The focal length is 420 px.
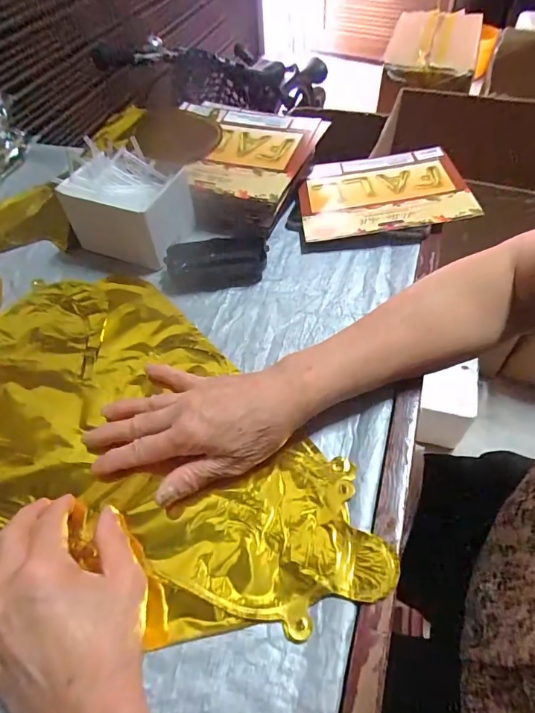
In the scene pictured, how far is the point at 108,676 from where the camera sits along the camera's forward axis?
8.79 inches

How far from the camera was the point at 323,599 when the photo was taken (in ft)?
0.913

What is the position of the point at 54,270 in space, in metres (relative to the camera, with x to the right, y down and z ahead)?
(-0.252, -0.102, 0.499)

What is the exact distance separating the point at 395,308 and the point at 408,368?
0.170 ft

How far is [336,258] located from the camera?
0.485m

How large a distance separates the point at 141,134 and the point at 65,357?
1.240 ft

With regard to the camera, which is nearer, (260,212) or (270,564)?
(270,564)

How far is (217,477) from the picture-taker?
326 millimetres

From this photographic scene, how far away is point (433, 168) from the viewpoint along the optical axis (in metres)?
0.539

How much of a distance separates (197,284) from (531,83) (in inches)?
59.35

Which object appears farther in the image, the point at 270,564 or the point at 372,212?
the point at 372,212

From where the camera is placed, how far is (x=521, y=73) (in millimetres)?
1348

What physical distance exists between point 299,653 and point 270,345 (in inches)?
9.82

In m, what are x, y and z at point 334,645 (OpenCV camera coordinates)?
(0.041, 0.178, 0.261)

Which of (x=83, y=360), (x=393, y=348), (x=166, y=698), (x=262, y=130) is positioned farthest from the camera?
(x=262, y=130)

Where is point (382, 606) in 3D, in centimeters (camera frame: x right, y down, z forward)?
(7.2, 15.7, 26.8)

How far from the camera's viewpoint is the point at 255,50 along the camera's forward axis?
211.0cm

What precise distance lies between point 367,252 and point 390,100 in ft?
3.293

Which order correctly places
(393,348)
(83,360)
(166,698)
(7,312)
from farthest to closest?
(7,312), (83,360), (393,348), (166,698)

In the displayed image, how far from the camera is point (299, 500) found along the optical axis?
0.321 m

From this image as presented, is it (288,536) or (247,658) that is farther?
(288,536)

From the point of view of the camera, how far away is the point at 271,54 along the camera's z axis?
2.256 meters

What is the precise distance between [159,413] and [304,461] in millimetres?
125
